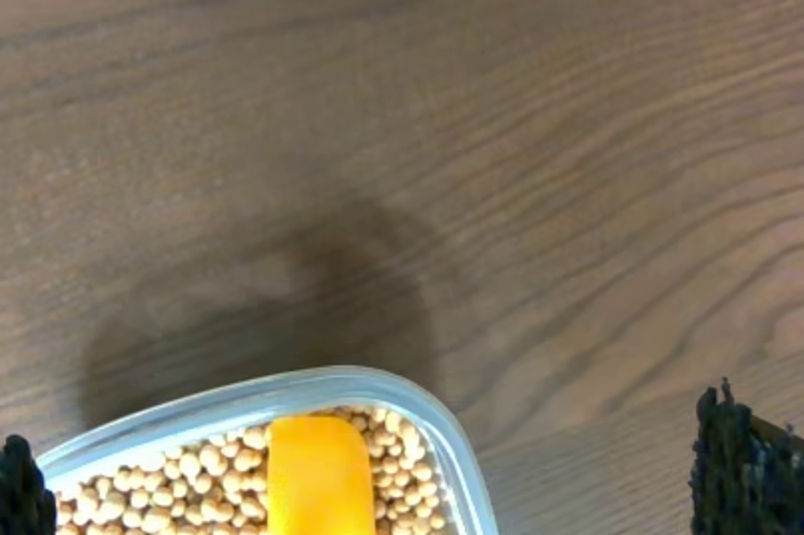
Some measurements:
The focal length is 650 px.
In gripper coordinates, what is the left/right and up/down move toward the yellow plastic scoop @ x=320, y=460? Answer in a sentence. Aligning the claw with the yellow plastic scoop @ x=320, y=460 in the gripper's frame takes 0.9 cm to the left and 6.8 cm down.
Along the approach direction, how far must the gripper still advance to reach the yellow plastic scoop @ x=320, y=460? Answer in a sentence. Depth-wise, along the approach, the yellow plastic scoop @ x=320, y=460 lies in front of the fingers by 8.0 cm.
